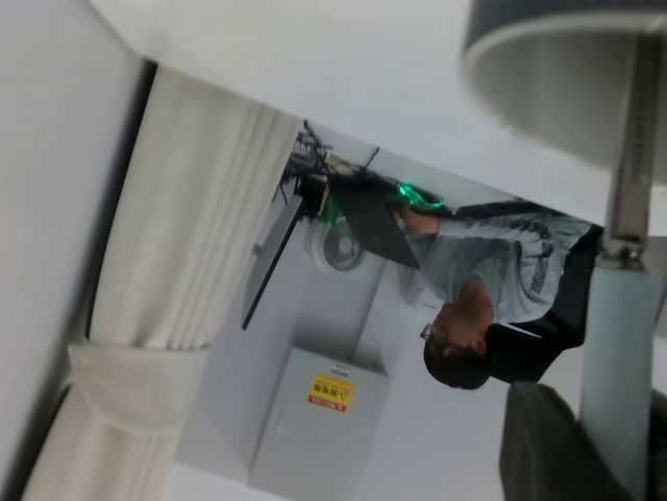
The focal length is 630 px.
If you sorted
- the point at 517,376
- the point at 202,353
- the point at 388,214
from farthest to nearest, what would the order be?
the point at 517,376 > the point at 388,214 > the point at 202,353

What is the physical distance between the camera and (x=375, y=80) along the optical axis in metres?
0.493

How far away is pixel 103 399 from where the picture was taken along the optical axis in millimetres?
783

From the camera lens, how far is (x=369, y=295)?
3.222 metres

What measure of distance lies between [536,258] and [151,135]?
143.9cm

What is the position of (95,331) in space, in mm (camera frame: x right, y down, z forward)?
(-287, 92, 784)

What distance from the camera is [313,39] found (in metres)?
0.445

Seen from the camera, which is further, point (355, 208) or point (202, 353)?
point (355, 208)

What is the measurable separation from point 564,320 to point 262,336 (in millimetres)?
1543

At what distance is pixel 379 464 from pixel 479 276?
5.218 feet

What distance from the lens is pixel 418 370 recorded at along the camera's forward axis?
10.626 ft

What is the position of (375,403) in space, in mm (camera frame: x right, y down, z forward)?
(237, 748, 3226)

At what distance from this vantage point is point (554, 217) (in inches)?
71.06

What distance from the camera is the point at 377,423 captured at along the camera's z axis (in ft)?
10.632

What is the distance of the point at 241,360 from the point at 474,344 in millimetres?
1526

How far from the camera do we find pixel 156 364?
802 mm

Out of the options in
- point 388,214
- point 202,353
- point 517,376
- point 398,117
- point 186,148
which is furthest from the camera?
point 517,376

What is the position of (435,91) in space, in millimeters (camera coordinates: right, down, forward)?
(77, -120, 464)

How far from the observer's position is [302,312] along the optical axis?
321.6 centimetres

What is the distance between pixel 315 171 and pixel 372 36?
1.552 metres

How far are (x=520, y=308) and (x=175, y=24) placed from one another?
166.9 cm

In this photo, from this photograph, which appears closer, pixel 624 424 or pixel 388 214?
pixel 624 424

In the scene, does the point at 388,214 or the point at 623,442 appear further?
the point at 388,214
